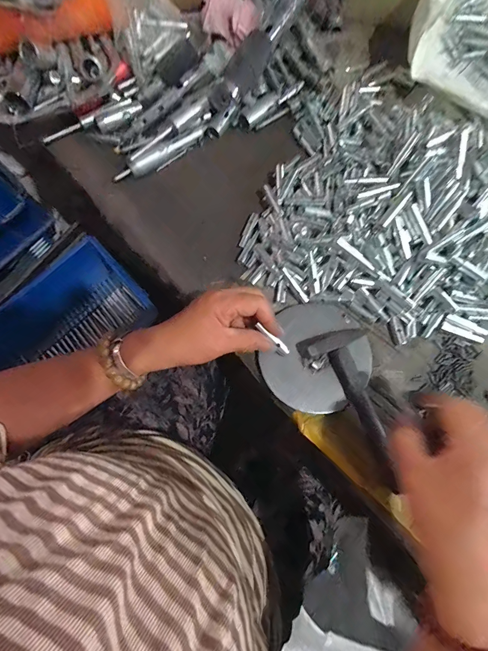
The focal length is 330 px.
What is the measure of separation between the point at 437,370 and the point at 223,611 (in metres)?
0.324

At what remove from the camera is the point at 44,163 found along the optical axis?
118.2 cm

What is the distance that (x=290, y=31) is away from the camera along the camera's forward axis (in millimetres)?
491

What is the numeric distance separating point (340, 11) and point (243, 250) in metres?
0.446

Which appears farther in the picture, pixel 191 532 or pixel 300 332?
pixel 300 332

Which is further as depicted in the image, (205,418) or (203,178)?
(205,418)

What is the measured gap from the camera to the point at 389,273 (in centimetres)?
38.7

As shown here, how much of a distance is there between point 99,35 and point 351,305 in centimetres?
49.6

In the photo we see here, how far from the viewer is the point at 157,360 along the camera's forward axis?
0.339 meters

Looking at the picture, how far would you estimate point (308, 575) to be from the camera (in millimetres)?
488

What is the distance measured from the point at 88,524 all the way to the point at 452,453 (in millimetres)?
281

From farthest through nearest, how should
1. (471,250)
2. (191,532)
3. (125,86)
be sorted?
(125,86), (471,250), (191,532)

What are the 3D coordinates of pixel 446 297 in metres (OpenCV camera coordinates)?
(0.245, -0.033, 0.395)

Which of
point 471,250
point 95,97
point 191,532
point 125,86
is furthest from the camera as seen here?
point 125,86

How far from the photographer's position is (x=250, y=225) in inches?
16.97

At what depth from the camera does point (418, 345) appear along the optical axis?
39.5cm

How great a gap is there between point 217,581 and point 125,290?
2.061 ft

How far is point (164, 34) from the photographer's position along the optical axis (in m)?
0.457

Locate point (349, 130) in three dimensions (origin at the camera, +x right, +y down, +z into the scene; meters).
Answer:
(0.146, -0.270, 0.454)

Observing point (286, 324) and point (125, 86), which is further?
point (125, 86)

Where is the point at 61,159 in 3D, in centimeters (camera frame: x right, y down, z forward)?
(-25.9, -23.6, 46.5)

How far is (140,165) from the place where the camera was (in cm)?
44.1

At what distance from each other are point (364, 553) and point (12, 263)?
1239 millimetres
